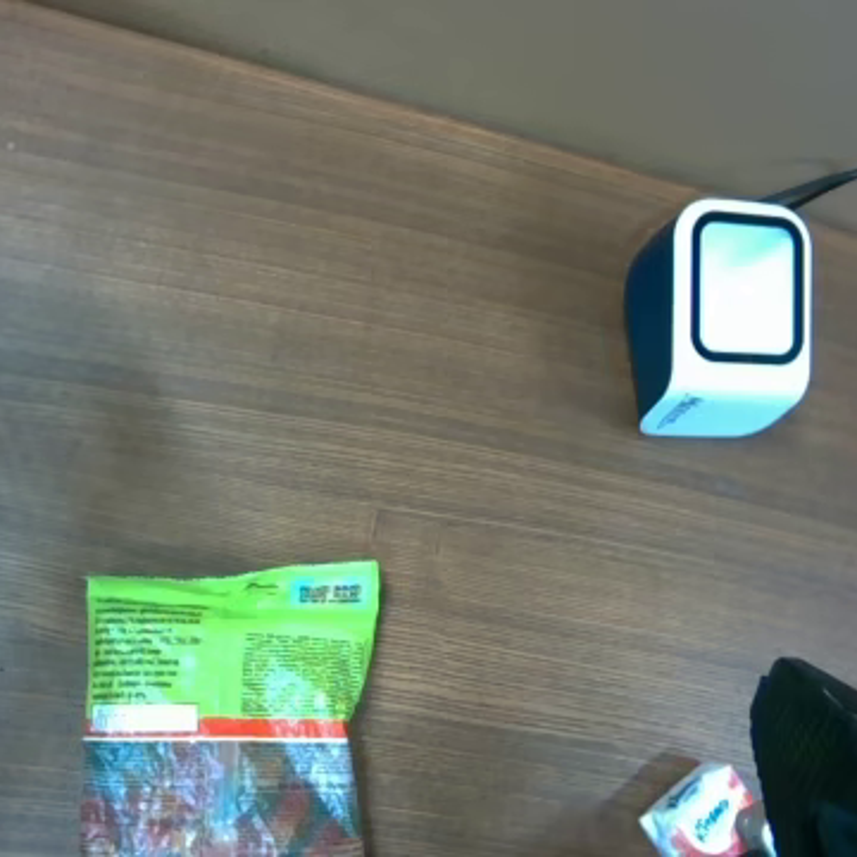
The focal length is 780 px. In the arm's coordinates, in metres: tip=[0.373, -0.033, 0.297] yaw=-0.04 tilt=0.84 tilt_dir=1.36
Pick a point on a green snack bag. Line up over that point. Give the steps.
Green snack bag: pixel (232, 655)
Spot straight below the gripper: (251, 721)
Offset right in the picture ≈ -0.010 m
Offset up in the picture ≈ 0.029 m
Picture right, in the arm's axes = (cos(yaw), sin(yaw)) = (cos(-0.04), sin(-0.04)) = (0.999, -0.040)
Picture up, in the arm's axes = (-sin(yaw), cos(yaw)) = (0.040, 0.999)
Move = offset right × picture right + offset up × picture up = -0.010 × (0.999, -0.040) + 0.029 × (0.040, 0.999) = (-0.009, 0.029) m
Target = tip + move = (0.373, -0.033) + (-0.009, 0.029) = (0.364, -0.004) m
Distance to move = √((-0.009)² + 0.029²) = 0.030 m
Lined up to begin with (within 0.02 m)? 0.030 ≥ 0.02, so no
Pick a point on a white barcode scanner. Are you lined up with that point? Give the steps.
White barcode scanner: pixel (717, 282)
Spot straight below the gripper: (251, 721)
Offset right in the picture ≈ 0.241 m
Offset up in the picture ≈ 0.230 m
Picture right, in the arm's axes = (cos(yaw), sin(yaw)) = (cos(-0.04), sin(-0.04)) = (0.999, -0.040)
Picture up, in the arm's axes = (-sin(yaw), cos(yaw)) = (0.040, 0.999)
Move = offset right × picture right + offset up × picture up = 0.241 × (0.999, -0.040) + 0.230 × (0.040, 0.999) = (0.250, 0.220) m
Target = tip + move = (0.373, -0.033) + (0.250, 0.220) = (0.623, 0.187) m
Distance to move = √(0.250² + 0.220²) = 0.333 m
Lined up (within 0.02 m)? 0.333 ≥ 0.02, so no
